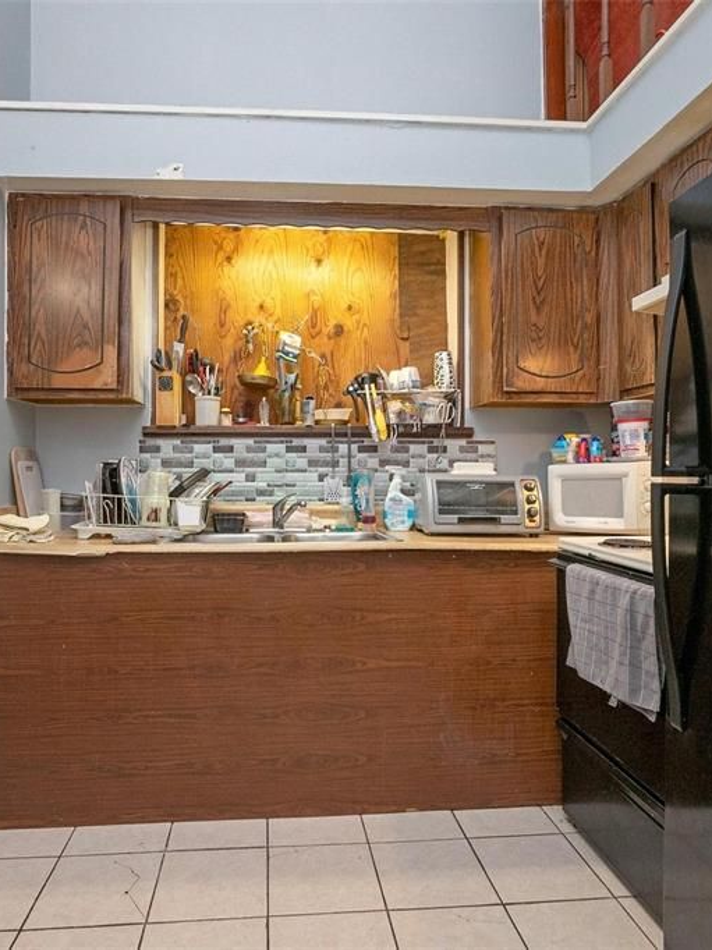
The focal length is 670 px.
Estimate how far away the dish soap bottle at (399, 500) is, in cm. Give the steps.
Endpoints: (397, 471), (397, 533)
Physical size ≈ 23.1 cm
Size in pixels = 533 - 471 = 62 px
Depth = focal length × physical size / size in pixels = 670 × 23.1 / 62 = 249.6 cm
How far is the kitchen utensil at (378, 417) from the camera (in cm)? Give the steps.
Endpoints: (373, 386), (381, 441)
Physical size ≈ 22.8 cm
Size in pixels = √((381 - 373)² + (441 - 386)²) = 56 px
Depth = focal length × physical size / size in pixels = 670 × 22.8 / 56 = 272.8 cm
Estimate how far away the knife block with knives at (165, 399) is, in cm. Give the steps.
Endpoints: (168, 371), (166, 426)
Physical size ≈ 22.6 cm
Size in pixels = √((168 - 166)² + (426 - 371)²) = 55 px
Depth = focal length × physical size / size in pixels = 670 × 22.6 / 55 = 275.3 cm
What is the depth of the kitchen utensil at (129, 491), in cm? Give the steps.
Endpoints: (130, 457), (131, 525)
Physical size ≈ 24.1 cm
Size in pixels = √((131 - 130)² + (525 - 457)²) = 68 px
Depth = focal length × physical size / size in pixels = 670 × 24.1 / 68 = 237.5 cm
